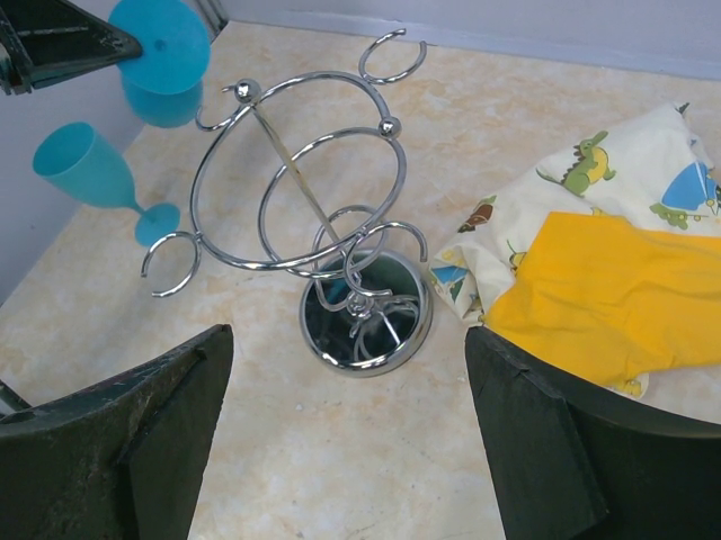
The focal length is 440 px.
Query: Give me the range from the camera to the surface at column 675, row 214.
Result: ~0.406 m
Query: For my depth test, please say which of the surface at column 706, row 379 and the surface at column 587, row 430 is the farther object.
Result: the surface at column 706, row 379
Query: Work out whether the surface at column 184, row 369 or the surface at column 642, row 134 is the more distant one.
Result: the surface at column 642, row 134
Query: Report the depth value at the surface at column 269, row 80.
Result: ~0.712 m
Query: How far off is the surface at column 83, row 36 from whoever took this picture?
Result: ~0.309 m
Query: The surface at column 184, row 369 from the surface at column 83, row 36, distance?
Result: ~0.318 m
